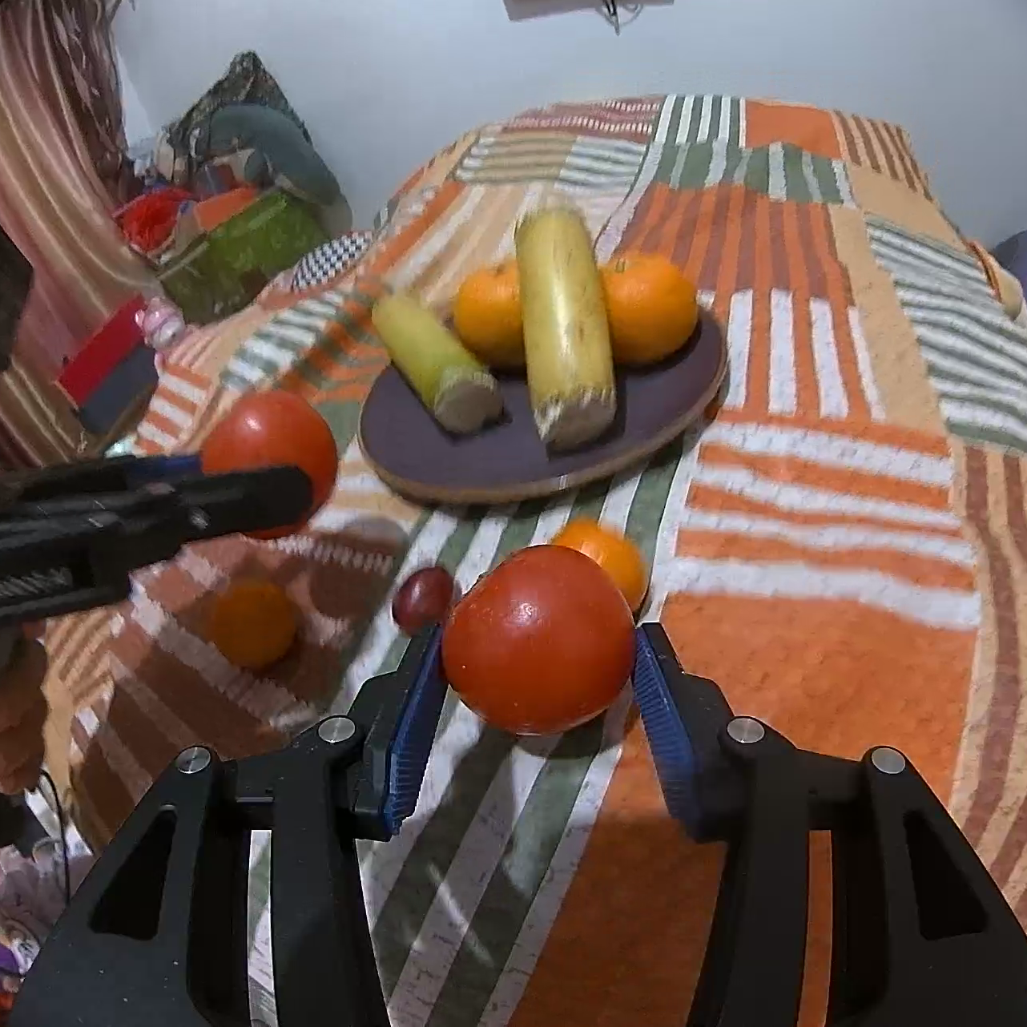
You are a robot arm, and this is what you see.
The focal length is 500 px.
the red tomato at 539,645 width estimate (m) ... 0.042
